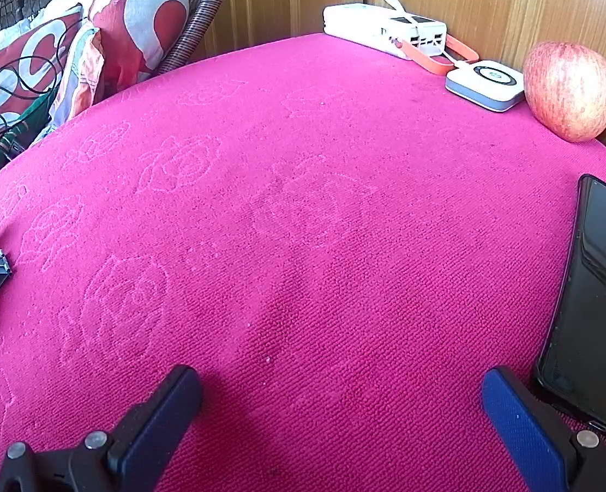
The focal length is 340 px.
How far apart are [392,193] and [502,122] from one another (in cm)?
14.5

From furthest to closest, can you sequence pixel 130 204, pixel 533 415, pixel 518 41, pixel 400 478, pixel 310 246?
pixel 518 41
pixel 130 204
pixel 310 246
pixel 400 478
pixel 533 415

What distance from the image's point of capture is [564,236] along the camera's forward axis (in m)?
0.151

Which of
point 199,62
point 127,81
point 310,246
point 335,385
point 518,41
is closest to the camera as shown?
point 335,385

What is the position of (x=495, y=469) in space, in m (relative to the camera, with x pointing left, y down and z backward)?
(-0.066, 0.079, -0.085)

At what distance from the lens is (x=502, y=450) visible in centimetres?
8.9

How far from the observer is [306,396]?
113 mm

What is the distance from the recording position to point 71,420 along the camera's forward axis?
0.109m

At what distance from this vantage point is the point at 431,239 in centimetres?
15.7

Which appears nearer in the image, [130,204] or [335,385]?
[335,385]

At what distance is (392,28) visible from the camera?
300 millimetres

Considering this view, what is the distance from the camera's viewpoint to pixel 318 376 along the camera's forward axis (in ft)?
0.389

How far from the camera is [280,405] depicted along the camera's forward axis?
11.2 cm

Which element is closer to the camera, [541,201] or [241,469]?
[241,469]

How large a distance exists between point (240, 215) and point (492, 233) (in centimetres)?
13.4

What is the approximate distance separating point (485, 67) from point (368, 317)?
0.290 meters

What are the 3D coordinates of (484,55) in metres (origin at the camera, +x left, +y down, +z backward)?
(-0.198, -0.225, -0.298)

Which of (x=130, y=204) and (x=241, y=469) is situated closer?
(x=241, y=469)

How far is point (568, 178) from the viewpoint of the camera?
0.601 ft

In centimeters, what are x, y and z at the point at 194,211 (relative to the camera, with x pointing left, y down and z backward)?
(6.2, -2.0, -18.3)

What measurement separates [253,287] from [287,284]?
0.60 inches

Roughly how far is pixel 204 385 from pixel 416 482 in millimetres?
86

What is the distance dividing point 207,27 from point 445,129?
31.7 centimetres
